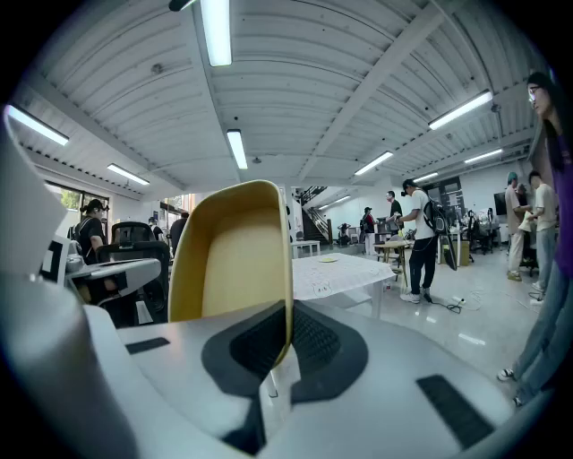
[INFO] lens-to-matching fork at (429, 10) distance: No matching fork in view
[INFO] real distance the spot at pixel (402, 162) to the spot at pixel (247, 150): 4.7 m
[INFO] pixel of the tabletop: (335, 269)
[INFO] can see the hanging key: No
